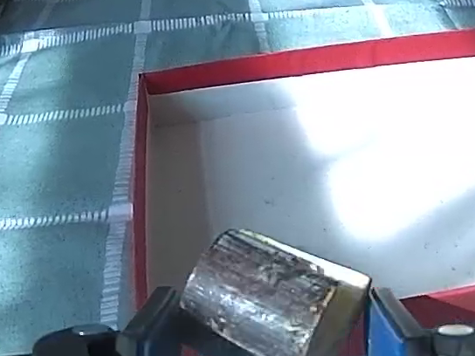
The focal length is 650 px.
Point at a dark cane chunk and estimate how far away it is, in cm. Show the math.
Location: (270, 313)
Edge pixels: (195, 265), (342, 347)
Span in the image = sqrt((342 - 195)**2 + (347 - 265)**2) = 168 px
True span ~ 3.7 cm
Depth = focal length * true span / span in the image = 650 * 3.7 / 168 = 14.3 cm
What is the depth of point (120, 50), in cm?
46.5
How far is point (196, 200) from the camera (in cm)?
31.4
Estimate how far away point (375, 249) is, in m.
0.28
